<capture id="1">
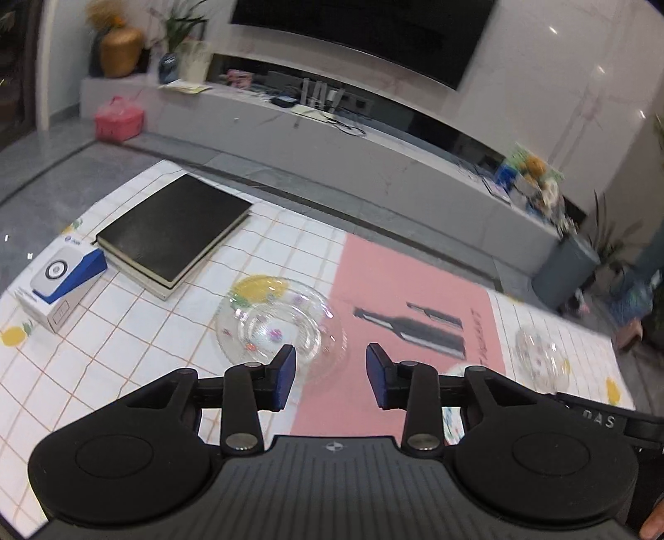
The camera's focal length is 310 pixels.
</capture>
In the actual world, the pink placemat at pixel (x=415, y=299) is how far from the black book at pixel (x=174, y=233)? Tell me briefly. I get 35.8 centimetres.
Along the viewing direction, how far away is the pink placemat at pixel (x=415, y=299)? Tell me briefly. The depth is 46.0 centimetres.
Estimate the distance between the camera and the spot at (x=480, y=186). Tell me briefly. The camera is 140.5 centimetres from the spot at (x=480, y=186).
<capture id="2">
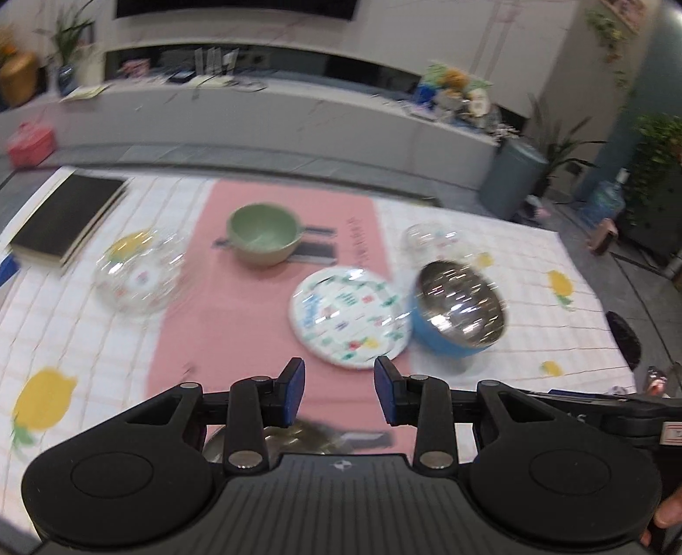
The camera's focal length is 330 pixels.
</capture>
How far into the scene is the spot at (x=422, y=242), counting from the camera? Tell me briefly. I'd estimate 52.2 centimetres.
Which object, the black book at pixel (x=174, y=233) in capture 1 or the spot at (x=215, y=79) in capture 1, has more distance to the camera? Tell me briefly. The spot at (x=215, y=79) in capture 1 is farther.
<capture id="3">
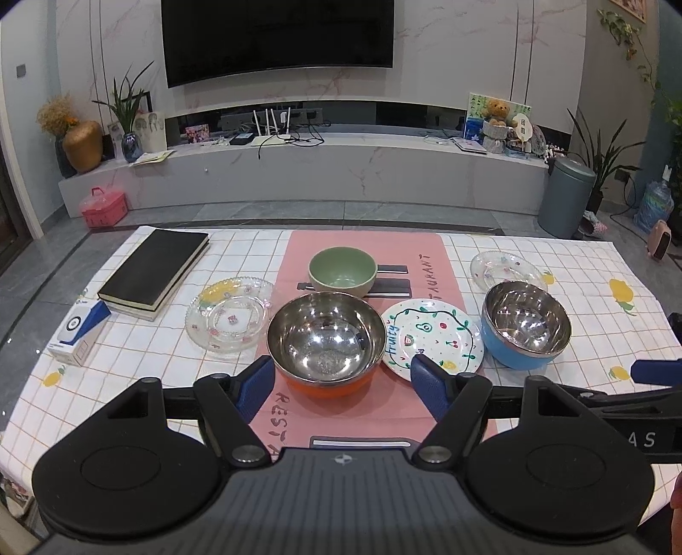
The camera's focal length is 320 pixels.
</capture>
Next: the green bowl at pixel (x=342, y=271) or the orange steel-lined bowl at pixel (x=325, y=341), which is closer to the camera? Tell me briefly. That's the orange steel-lined bowl.
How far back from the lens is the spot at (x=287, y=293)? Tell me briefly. 47.6 centimetres.
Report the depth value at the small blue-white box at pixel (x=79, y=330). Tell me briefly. 36.3 centimetres, roughly.
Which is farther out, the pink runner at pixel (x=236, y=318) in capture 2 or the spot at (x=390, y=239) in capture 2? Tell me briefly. The more distant is the spot at (x=390, y=239) in capture 2.
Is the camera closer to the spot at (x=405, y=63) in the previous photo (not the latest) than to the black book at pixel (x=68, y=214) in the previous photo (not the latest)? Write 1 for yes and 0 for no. 0
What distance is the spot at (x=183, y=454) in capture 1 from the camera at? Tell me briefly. 5.1 centimetres from the camera.
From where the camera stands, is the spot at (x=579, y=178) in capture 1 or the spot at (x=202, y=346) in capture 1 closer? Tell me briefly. The spot at (x=202, y=346) in capture 1, it seems.
